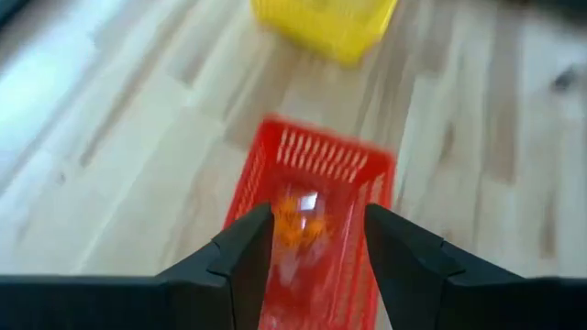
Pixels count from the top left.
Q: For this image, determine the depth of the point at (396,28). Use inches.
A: approx. 14.7 in
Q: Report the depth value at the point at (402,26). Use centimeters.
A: approx. 37.8 cm
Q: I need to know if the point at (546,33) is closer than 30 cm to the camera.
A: no
